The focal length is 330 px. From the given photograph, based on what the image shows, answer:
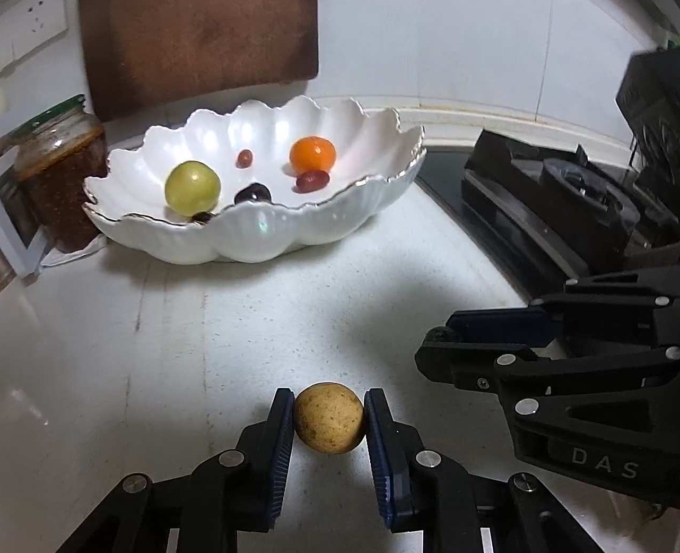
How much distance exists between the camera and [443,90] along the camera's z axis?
40.8cm

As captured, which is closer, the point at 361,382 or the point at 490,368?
the point at 490,368

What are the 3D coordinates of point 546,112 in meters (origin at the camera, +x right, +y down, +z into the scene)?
(0.379, -0.315, 0.461)

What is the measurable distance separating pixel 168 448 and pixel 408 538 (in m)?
0.117

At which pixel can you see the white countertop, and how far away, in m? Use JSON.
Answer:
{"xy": [173, 357], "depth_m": 0.163}

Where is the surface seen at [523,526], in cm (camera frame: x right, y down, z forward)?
(3.9, 5.0, 4.4)

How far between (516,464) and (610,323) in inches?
3.07

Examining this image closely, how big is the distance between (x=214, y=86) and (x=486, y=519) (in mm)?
404

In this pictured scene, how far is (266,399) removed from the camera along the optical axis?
14.7 cm

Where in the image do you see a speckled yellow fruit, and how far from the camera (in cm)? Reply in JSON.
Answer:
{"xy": [329, 417], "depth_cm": 9.8}

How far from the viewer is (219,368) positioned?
160 mm

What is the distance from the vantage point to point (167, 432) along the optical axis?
13.0 cm

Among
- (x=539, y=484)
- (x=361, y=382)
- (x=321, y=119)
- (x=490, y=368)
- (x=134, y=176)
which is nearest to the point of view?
(x=539, y=484)

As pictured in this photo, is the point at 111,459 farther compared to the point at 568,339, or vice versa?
the point at 568,339

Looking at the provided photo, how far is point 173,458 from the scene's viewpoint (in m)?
0.120

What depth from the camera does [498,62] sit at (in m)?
0.384

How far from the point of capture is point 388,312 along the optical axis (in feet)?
0.623

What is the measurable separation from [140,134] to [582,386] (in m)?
0.466

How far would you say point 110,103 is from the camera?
26.5cm
